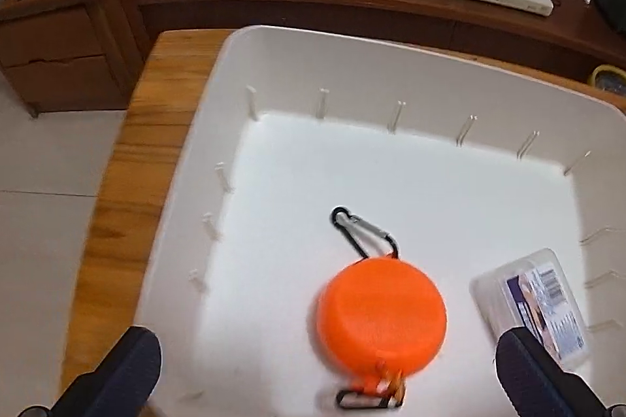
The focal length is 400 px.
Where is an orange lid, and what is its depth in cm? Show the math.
Pixel: (379, 314)
Opposite edges: (337, 274), (427, 364)
Span in pixels = √((427 - 337)² + (364 - 274)²) = 127 px
True span ≈ 7.3 cm
Depth = focal length × true span / span in pixels = 400 × 7.3 / 127 = 23.0 cm
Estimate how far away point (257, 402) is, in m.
0.23
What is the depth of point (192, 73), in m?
0.33
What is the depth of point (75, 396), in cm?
6.9
